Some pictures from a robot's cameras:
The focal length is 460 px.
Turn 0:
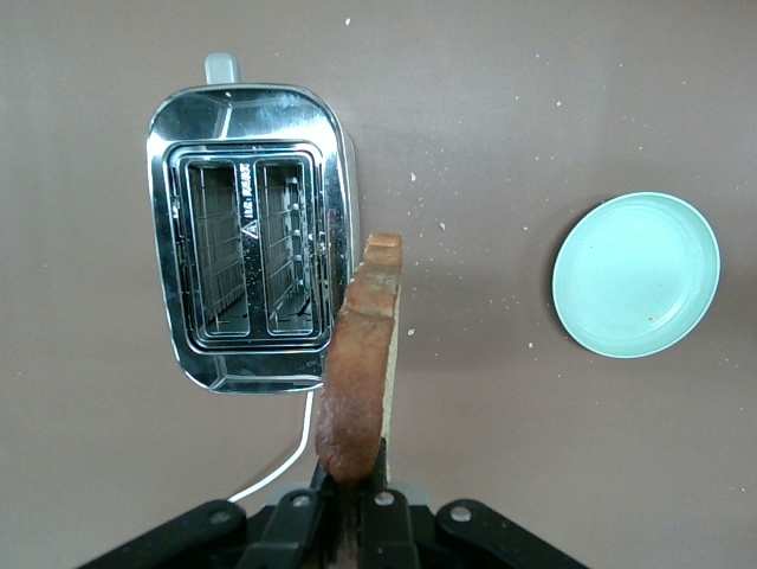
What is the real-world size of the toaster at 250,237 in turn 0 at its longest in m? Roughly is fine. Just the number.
0.24

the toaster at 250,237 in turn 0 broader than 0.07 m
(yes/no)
yes

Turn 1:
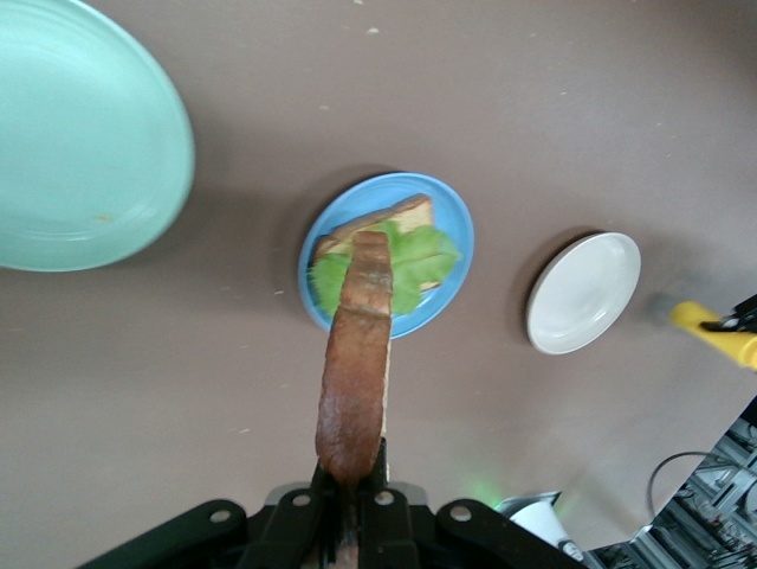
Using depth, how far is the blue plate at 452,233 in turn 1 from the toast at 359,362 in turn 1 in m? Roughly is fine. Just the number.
0.41

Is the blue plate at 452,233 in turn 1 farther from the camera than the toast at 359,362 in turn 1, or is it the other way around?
blue plate

